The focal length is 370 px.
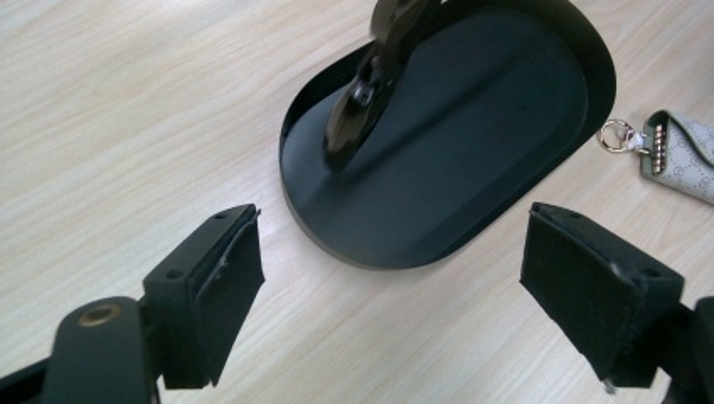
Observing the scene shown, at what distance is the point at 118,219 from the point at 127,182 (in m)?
0.025

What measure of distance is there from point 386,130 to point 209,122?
0.424 feet

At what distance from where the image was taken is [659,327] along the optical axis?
0.065 metres

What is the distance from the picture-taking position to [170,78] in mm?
264

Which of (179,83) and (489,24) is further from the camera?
(489,24)

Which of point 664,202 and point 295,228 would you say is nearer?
point 295,228

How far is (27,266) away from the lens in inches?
8.60

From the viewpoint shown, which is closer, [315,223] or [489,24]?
[315,223]

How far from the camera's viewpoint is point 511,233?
0.278 metres

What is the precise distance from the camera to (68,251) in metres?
0.224

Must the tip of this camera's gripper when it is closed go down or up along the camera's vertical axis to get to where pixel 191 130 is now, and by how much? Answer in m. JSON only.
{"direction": "up", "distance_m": 0.058}

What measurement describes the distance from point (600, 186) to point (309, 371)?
0.272m

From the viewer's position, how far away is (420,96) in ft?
0.958

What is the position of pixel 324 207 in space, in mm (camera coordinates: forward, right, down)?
(256, -23, 4)

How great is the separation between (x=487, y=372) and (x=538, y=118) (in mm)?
206

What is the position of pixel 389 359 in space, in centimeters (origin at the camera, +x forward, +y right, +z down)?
(24.0, 2.1, 10.3)

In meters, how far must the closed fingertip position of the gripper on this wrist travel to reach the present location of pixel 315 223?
0.143

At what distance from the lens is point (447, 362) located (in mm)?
246

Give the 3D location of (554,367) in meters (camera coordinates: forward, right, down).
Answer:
(0.257, 0.140, 0.117)

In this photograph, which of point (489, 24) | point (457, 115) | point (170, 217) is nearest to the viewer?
point (170, 217)

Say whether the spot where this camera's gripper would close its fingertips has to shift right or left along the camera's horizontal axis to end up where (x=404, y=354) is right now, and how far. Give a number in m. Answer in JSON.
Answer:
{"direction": "right", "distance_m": 0.022}

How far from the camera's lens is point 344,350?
0.776ft

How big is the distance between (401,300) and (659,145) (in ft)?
0.855

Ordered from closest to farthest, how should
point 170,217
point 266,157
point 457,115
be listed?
point 170,217
point 266,157
point 457,115

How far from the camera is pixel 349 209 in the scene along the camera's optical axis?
10.20 inches

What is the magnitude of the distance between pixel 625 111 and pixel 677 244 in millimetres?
123

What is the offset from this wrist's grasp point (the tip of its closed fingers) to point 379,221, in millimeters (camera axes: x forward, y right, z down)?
(148, 6, 6)
